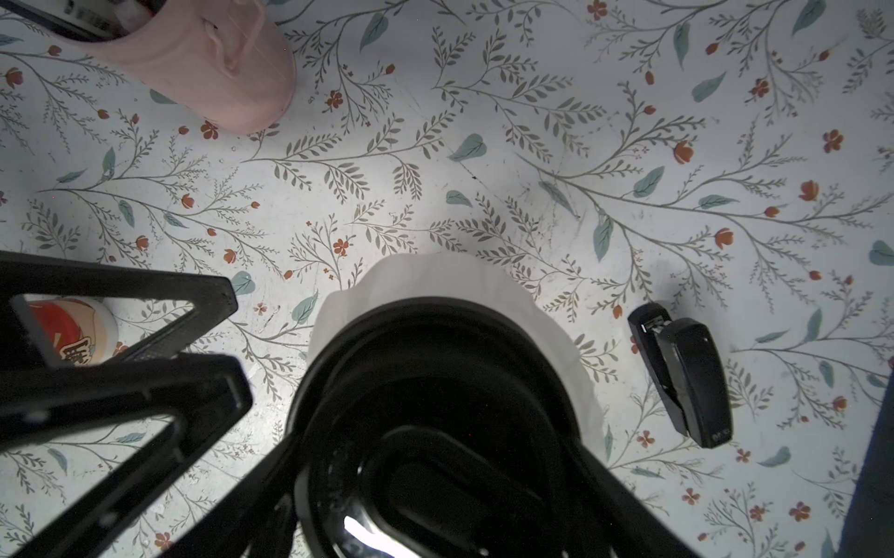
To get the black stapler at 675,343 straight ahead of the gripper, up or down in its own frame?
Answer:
In gripper coordinates, pointing straight at the black stapler at 675,343 requires the gripper to move down.
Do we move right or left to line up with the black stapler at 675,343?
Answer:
That's right.
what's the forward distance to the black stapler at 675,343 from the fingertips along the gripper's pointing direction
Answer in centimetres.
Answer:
Approximately 11.7 cm.
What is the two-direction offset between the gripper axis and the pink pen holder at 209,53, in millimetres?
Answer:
Move the gripper 131 mm to the left and 114 mm up.
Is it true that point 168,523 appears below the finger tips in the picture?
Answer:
Yes.
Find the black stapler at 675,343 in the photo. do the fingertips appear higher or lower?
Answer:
In the photo, the fingertips appear lower than the black stapler at 675,343.
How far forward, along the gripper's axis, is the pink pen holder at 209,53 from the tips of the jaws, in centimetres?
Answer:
15.0 cm in the pointing direction.
